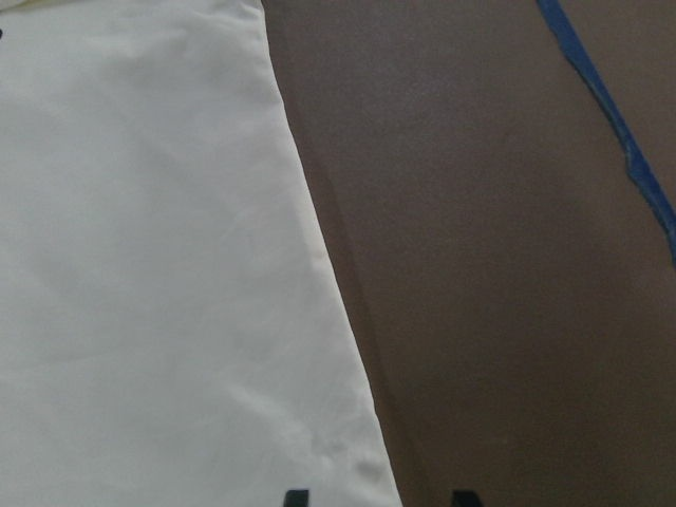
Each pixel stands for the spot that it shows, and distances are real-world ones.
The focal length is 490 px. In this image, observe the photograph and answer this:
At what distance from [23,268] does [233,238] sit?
100mm

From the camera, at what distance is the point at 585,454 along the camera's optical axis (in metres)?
0.167

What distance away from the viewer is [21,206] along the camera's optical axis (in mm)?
233

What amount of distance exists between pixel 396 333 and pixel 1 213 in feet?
0.641

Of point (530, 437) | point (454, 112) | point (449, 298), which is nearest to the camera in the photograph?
point (530, 437)

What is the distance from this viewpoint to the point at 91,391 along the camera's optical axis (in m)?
0.198

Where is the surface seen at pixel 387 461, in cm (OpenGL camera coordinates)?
(1.7, -7.4, -17.2)

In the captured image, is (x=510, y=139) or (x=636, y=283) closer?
(x=636, y=283)

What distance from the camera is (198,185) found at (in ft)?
0.732

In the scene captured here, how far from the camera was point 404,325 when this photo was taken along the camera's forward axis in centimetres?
19.1

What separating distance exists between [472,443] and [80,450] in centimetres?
15.0

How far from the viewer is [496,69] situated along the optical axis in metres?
0.225

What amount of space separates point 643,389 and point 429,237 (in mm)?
94

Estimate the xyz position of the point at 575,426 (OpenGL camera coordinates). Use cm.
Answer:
(8.2, -6.1, -17.0)

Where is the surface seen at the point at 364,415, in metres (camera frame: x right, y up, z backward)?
(0.009, -0.060, -0.178)

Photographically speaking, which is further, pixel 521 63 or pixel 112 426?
pixel 521 63

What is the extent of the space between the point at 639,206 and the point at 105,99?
0.252 meters

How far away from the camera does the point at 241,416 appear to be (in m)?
0.185

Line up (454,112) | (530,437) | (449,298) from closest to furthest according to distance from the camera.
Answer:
(530,437), (449,298), (454,112)

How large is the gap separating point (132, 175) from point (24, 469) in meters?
0.130

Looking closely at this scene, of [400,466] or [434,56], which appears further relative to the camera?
[434,56]

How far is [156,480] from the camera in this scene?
18.3 centimetres

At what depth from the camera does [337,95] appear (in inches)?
9.14
